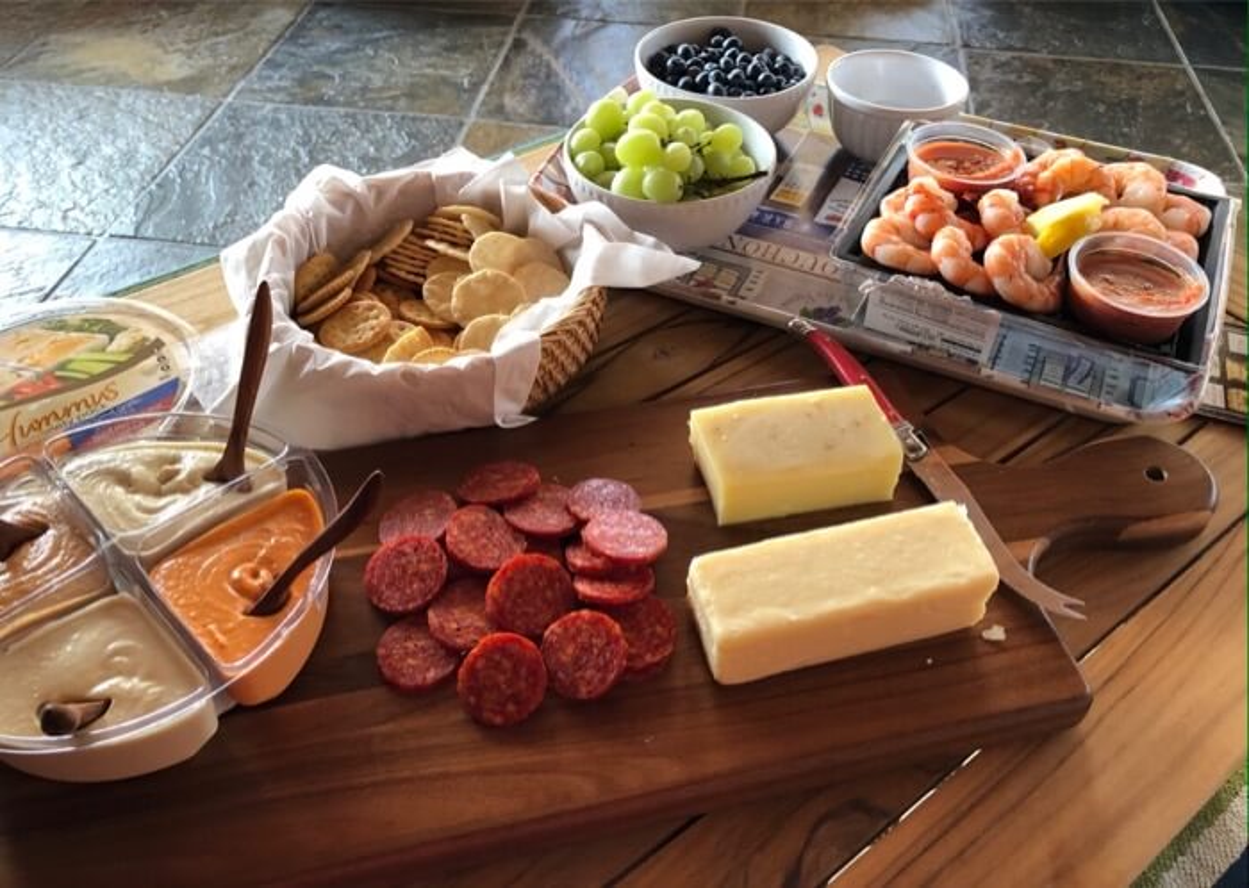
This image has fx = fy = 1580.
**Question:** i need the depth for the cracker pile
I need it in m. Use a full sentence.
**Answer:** The distance between the camera and the cracker pile comes out to 0.861 m.

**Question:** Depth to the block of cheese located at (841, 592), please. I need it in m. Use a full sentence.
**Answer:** The camera sees the block of cheese located at (841, 592) at a depth of 0.697 m.

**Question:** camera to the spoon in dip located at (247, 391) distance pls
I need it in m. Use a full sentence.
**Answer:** The z-distance from the camera to the spoon in dip located at (247, 391) is 0.725 m.

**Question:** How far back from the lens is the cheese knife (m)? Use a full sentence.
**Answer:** The cheese knife is at a depth of 0.785 m.

